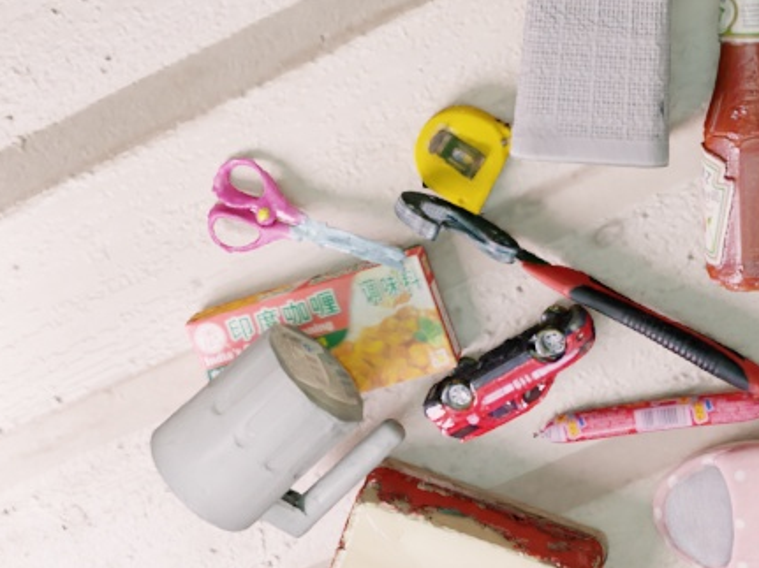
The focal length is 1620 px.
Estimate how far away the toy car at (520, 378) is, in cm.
100.4
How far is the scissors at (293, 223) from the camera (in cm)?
98.7
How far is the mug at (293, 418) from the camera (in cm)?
98.5
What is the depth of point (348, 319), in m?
1.00
